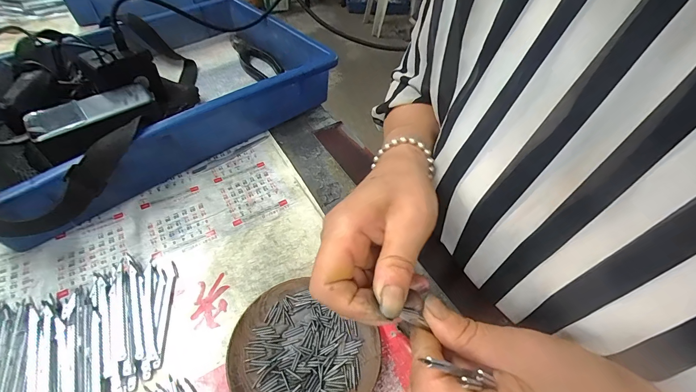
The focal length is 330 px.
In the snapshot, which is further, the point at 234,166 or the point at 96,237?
the point at 234,166

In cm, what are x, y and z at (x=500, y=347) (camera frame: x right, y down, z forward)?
(8.3, 8.2, 17.7)

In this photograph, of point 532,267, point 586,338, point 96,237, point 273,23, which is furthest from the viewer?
point 273,23

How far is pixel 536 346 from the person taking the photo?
17.5 centimetres

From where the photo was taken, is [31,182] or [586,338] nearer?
[586,338]

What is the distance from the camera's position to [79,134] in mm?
368

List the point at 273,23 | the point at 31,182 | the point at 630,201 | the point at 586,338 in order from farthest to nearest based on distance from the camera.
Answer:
the point at 273,23, the point at 31,182, the point at 586,338, the point at 630,201

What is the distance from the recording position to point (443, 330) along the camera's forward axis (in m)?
0.189

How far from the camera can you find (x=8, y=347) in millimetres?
252

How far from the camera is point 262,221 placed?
358mm

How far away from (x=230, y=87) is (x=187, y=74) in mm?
74

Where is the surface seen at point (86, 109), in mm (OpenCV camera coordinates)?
(-308, -102, 386)

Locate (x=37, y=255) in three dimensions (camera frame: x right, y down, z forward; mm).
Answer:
(-305, 58, 321)

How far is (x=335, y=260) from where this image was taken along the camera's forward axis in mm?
183

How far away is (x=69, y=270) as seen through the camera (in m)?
0.314

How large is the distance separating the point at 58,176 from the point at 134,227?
8.3 centimetres

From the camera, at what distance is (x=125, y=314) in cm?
27.7

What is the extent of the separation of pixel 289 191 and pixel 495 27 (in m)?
0.258

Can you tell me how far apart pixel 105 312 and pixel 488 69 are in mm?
356

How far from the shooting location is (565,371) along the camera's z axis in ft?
0.532

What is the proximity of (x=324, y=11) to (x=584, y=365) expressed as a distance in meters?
2.664

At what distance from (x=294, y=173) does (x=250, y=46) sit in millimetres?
283
